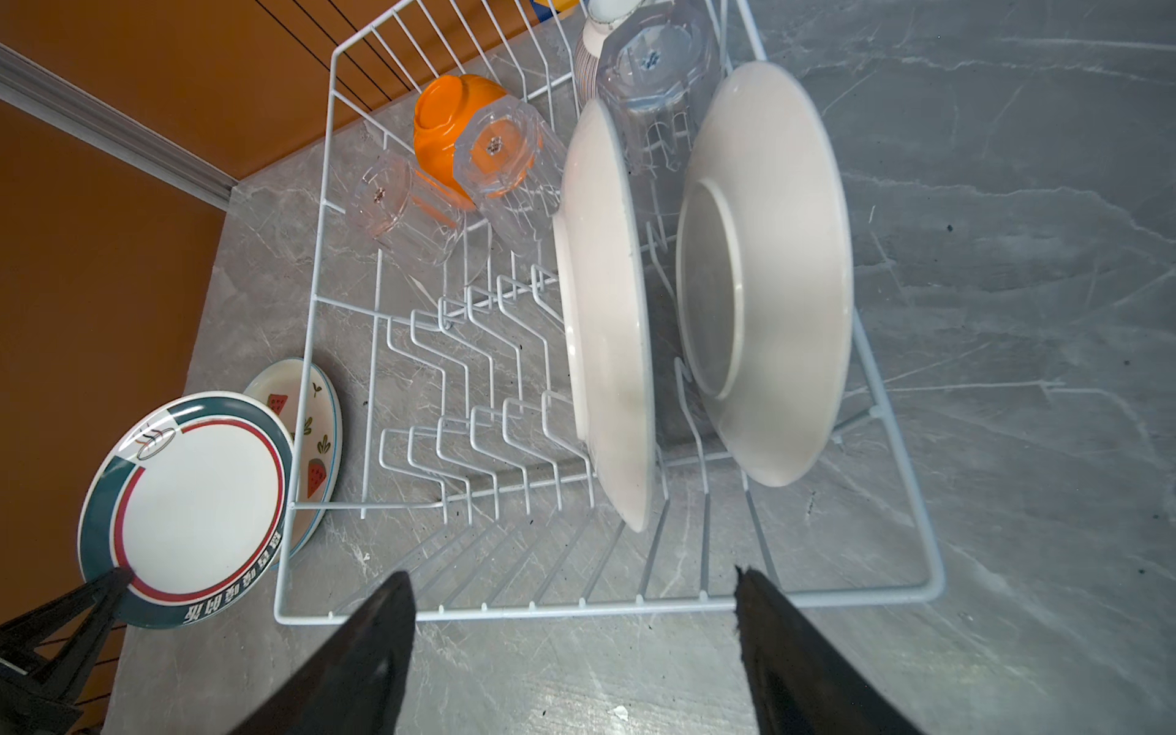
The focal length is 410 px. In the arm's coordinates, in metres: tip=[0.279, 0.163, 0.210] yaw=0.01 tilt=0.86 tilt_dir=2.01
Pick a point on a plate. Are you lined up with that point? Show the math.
Plate: pixel (765, 256)
Where the gripper would land if it went straight down: (702, 526)
Gap right in the image: about 0.052 m
Gap up in the image: about 0.092 m
Image right, in the arm's axes = (cos(yaw), sin(yaw)) = (cos(0.01), sin(0.01)) = (1.000, 0.010)
Image up, in the arm's axes = (-sin(yaw), cos(yaw)) = (-0.010, 1.000)
Move = gap right * image right + gap up * image up = 0.052 * (1.000, 0.010) + 0.092 * (-0.010, 1.000) = (0.051, 0.093) m
New position = tip + move = (0.279, 0.163) + (0.051, 0.093) = (0.330, 0.256) m
Distance to move = sqrt(0.051^2 + 0.093^2) = 0.106 m
Lined up (within 0.02 m)? 0.106 >= 0.02, so no
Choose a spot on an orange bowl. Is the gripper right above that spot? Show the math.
Orange bowl: pixel (455, 98)
Where the gripper would land if it went straight down: (702, 526)
Gap right in the image: about -0.162 m
Gap up in the image: about 0.321 m
Image right, in the arm's axes = (cos(yaw), sin(yaw)) = (cos(0.01), sin(0.01)) = (1.000, 0.010)
Image up, in the arm's axes = (-sin(yaw), cos(yaw)) = (-0.010, 1.000)
Move = gap right * image right + gap up * image up = -0.162 * (1.000, 0.010) + 0.321 * (-0.010, 1.000) = (-0.165, 0.319) m
New position = tip + move = (0.279, 0.163) + (-0.165, 0.319) = (0.114, 0.482) m
Distance to move = sqrt((-0.165)^2 + 0.319^2) = 0.359 m
Lined up (within 0.02 m)? 0.359 >= 0.02, so no
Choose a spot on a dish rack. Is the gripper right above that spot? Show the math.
Dish rack: pixel (479, 506)
Where the gripper would land if it went straight down: (702, 526)
Gap right in the image: about -0.177 m
Gap up in the image: about 0.010 m
Image right, in the arm's axes = (cos(yaw), sin(yaw)) = (cos(0.01), sin(0.01)) = (1.000, 0.010)
Image up, in the arm's axes = (-sin(yaw), cos(yaw)) = (-0.010, 1.000)
Move = gap right * image right + gap up * image up = -0.177 * (1.000, 0.010) + 0.010 * (-0.010, 1.000) = (-0.177, 0.008) m
New position = tip + move = (0.279, 0.163) + (-0.177, 0.008) = (0.102, 0.171) m
Distance to move = sqrt((-0.177)^2 + 0.008^2) = 0.177 m
Lined up (within 0.02 m)? 0.177 >= 0.02, so no
